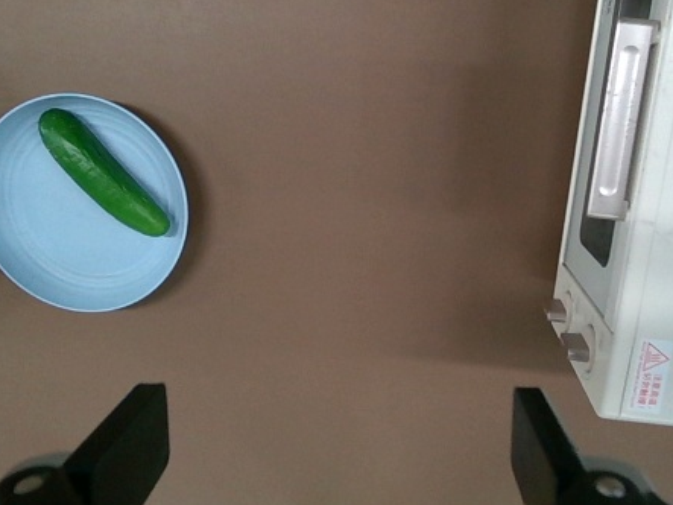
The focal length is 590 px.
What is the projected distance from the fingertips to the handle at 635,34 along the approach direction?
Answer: 24.1 cm.
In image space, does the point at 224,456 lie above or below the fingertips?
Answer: Below.
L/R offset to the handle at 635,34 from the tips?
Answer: Right 16.9 cm.
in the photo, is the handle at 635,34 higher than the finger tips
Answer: Yes.
